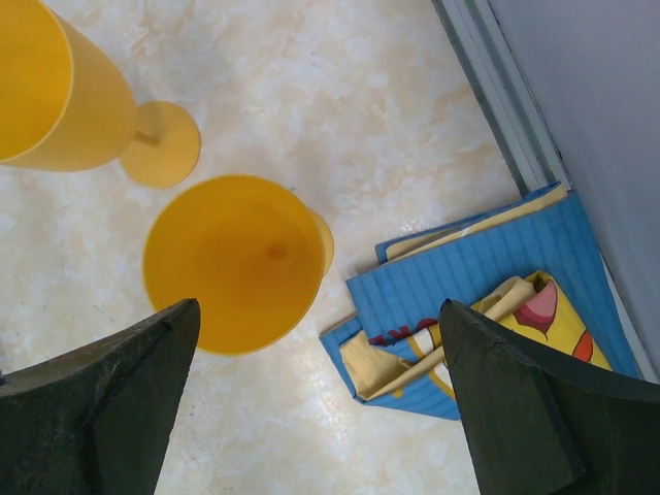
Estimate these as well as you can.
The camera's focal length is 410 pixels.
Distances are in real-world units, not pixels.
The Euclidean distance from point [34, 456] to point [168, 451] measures 35cm.
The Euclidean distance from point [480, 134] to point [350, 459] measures 30cm.
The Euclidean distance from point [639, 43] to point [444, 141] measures 14cm.
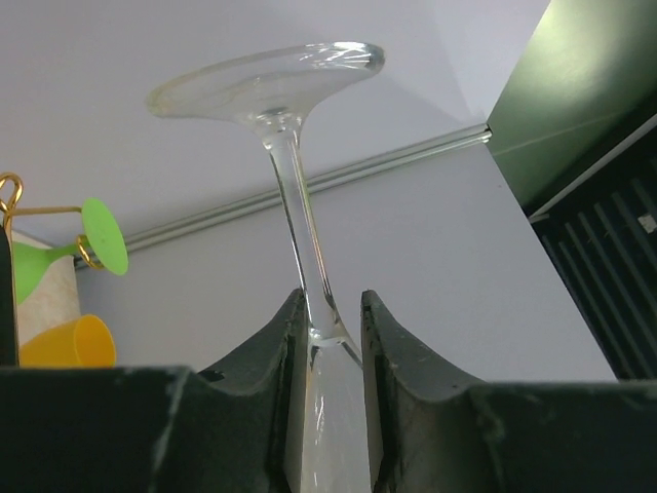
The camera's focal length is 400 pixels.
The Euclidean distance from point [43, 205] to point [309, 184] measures 50cm.
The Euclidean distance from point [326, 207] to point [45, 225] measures 54cm.
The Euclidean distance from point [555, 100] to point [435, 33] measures 90cm.
